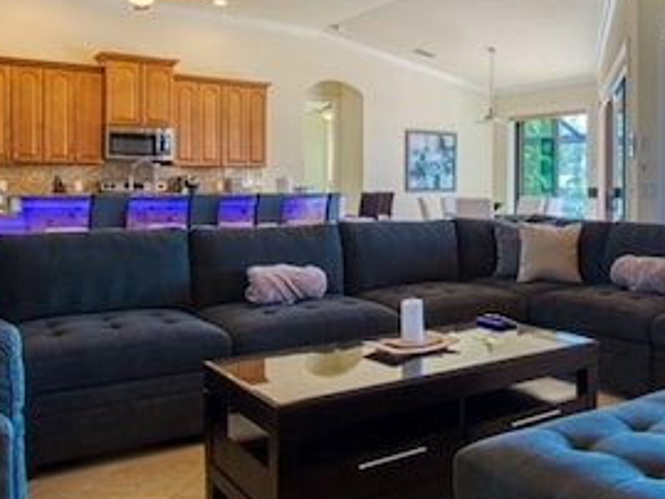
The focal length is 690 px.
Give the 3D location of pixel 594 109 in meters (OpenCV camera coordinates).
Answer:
(3.73, -1.99, 9.14)

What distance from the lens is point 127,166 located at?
832 centimetres

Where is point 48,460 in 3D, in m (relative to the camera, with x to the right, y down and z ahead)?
(-1.06, 0.81, 3.06)

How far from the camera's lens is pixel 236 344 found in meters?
3.29

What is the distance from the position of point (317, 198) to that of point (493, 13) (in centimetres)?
291

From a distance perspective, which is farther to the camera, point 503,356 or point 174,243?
point 174,243

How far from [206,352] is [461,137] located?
825 centimetres

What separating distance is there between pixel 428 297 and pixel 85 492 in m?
1.85

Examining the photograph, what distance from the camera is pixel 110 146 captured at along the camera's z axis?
26.1 feet

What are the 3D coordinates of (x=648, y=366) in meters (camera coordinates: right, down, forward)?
(1.60, 0.60, 3.28)

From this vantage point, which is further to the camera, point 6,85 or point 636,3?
point 6,85

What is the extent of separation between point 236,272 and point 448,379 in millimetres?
1803

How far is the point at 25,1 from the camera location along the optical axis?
25.2 feet

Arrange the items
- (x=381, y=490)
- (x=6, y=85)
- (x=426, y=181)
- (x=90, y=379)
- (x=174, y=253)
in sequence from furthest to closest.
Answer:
(x=426, y=181) → (x=6, y=85) → (x=174, y=253) → (x=90, y=379) → (x=381, y=490)

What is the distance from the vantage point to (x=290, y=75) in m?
9.17

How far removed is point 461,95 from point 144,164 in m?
4.95

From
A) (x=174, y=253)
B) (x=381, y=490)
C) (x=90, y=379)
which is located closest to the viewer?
(x=381, y=490)

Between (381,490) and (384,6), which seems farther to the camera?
(384,6)

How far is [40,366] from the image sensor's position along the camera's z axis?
299 cm

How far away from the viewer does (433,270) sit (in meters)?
4.47

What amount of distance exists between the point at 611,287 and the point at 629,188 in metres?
1.77

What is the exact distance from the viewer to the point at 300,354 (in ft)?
8.99

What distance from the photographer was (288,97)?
9.17 m
